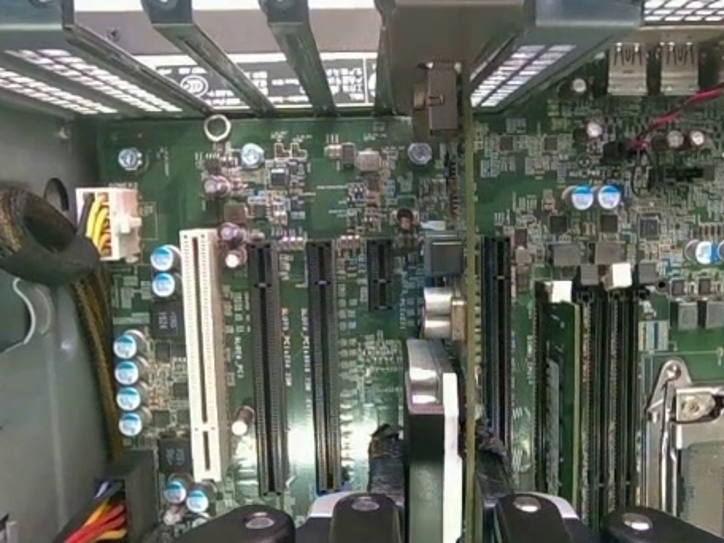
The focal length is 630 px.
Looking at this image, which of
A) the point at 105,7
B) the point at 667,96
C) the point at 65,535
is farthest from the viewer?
the point at 667,96

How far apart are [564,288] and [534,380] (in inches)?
1.61

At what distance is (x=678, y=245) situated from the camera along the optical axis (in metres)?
0.221

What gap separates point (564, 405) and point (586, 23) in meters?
0.150

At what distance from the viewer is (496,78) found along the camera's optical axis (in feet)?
0.522

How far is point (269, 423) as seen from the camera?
227 mm

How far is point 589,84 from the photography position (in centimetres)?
20.8

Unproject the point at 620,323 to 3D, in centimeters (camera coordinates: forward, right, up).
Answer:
(22.1, 9.3, -1.9)

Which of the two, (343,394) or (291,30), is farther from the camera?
(343,394)

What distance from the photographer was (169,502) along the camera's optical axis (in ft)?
0.743

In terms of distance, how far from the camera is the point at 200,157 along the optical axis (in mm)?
220

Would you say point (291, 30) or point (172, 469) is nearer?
point (291, 30)

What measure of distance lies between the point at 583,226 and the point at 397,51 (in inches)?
4.73

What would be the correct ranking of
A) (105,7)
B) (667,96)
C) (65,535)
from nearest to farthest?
(105,7) < (65,535) < (667,96)

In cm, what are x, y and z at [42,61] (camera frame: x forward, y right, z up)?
(13.5, -6.7, 4.4)

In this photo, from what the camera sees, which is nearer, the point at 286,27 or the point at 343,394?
the point at 286,27

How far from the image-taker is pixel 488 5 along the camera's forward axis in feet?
0.364

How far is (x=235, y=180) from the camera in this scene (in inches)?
8.69

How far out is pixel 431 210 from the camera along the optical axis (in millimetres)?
221

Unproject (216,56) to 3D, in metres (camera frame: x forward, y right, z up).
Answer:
(0.139, -0.032, 0.047)

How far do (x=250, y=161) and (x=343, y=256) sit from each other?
4.6 centimetres

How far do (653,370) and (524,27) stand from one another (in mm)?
159

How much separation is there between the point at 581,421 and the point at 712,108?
0.123 meters
